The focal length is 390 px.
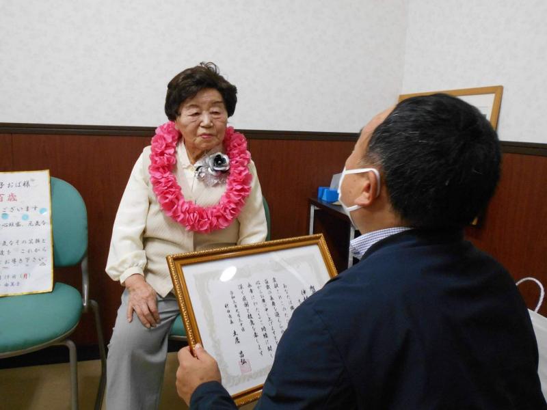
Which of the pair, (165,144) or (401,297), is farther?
(165,144)

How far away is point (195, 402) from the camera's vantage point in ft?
2.43

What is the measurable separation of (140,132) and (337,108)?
3.49 feet

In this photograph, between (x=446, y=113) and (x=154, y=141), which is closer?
(x=446, y=113)

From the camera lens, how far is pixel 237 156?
60.2 inches

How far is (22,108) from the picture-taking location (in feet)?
5.75

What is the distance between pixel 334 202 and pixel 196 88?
998 millimetres

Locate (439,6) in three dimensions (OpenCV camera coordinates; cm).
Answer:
(85, -101, 199)

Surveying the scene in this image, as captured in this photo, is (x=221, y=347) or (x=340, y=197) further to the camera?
(x=221, y=347)

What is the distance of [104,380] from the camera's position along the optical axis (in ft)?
5.81

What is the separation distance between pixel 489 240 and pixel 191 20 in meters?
1.71

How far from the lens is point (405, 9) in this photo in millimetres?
2195

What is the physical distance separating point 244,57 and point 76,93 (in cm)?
82

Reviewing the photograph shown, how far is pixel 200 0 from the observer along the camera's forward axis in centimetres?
186

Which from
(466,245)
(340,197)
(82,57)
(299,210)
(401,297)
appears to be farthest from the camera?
(299,210)

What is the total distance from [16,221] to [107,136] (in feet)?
1.83

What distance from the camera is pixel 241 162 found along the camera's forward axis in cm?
152

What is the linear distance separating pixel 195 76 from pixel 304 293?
85 cm

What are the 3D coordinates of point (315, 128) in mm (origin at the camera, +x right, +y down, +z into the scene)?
(234, -428, 2176)

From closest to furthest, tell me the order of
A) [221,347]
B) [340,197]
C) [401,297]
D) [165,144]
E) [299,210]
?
1. [401,297]
2. [340,197]
3. [221,347]
4. [165,144]
5. [299,210]

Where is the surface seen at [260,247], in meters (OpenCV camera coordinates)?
(-0.04, 0.13, 1.19)

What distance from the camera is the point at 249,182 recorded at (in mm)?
1528

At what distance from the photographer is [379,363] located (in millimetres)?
543
